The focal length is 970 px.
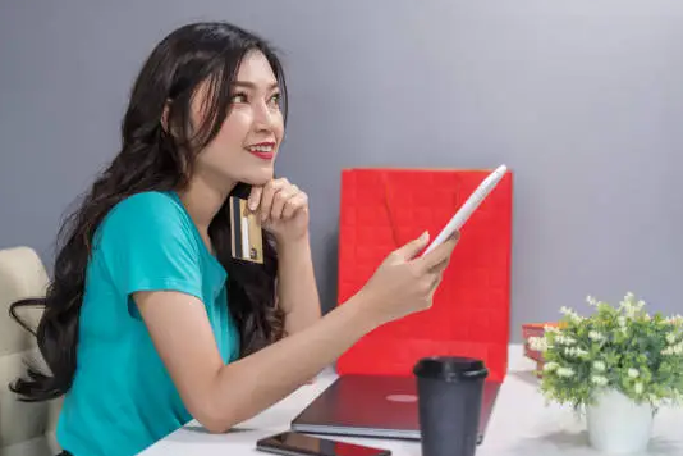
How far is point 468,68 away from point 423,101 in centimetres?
10

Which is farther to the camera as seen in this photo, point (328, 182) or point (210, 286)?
point (328, 182)

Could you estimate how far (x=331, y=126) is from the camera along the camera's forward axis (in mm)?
1775

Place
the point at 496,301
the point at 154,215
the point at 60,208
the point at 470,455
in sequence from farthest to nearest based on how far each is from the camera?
the point at 60,208
the point at 496,301
the point at 154,215
the point at 470,455

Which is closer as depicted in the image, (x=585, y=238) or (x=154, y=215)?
(x=154, y=215)

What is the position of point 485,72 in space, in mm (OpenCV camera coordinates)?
(255, -275, 1717)

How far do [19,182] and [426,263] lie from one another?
997 mm

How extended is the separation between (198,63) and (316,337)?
18.0 inches

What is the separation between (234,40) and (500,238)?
20.4 inches

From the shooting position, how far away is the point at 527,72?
1.71m

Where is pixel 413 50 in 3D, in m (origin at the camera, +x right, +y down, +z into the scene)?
(0.13, -0.32, 1.74)

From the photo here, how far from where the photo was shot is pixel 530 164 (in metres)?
1.71

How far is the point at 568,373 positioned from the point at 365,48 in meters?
0.86

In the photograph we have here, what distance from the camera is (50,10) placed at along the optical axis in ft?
6.01

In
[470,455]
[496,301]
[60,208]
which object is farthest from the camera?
[60,208]

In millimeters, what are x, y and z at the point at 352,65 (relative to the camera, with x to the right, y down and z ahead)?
(20, -293, 1758)

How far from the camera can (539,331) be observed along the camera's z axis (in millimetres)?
1543

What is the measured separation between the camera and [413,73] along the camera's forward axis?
1738 millimetres

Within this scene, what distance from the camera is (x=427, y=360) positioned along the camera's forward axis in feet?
3.26

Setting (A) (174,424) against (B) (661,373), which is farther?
(A) (174,424)

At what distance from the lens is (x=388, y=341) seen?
1.57 m

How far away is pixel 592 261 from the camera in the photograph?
5.60 ft

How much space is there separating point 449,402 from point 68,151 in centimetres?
111
